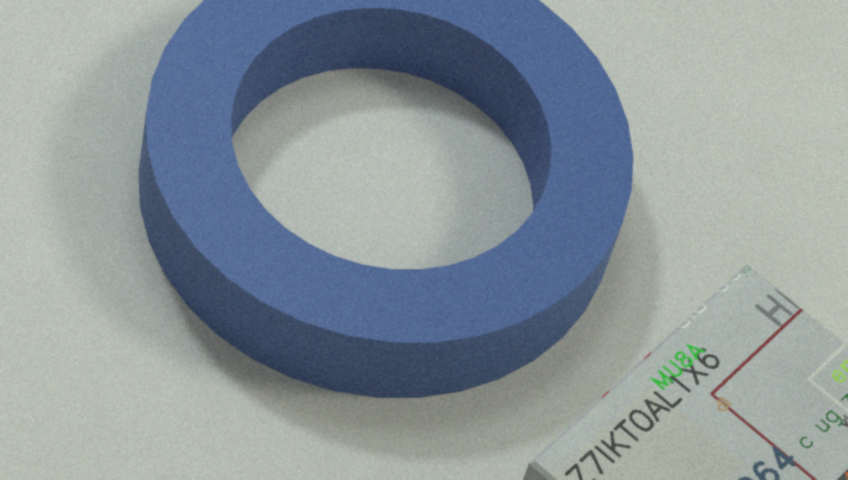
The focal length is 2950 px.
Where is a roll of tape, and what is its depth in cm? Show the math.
Pixel: (351, 302)
Opposite edges: (139, 199), (629, 199)
Size in the image = 629 - 139 = 490 px
Physical size ~ 11.5 cm
Distance = focal length * physical size / size in the image = 2950 * 11.5 / 490 = 69.2 cm
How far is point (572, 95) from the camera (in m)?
0.706
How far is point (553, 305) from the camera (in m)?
0.671
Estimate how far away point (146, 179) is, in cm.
68.5
